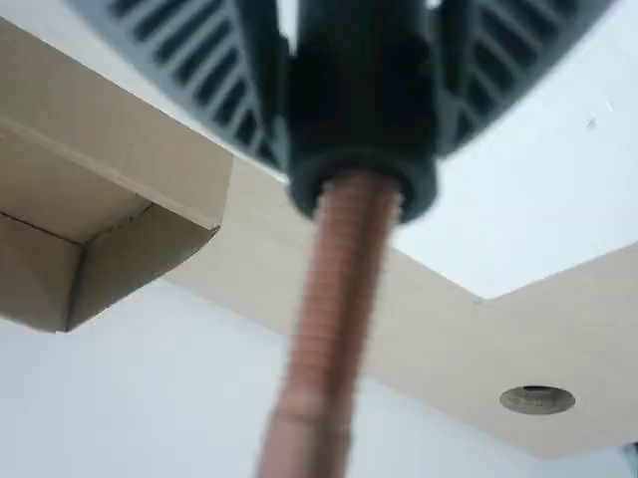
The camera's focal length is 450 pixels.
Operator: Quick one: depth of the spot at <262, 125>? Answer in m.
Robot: Estimated at 0.131 m.
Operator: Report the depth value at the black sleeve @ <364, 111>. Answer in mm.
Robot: About 118 mm.
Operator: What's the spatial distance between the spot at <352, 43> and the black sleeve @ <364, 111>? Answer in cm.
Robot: I'd say 2.0 cm.
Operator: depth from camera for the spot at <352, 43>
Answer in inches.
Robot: I'd estimate 4.8 in.
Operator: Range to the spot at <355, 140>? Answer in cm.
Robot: Roughly 11.7 cm.
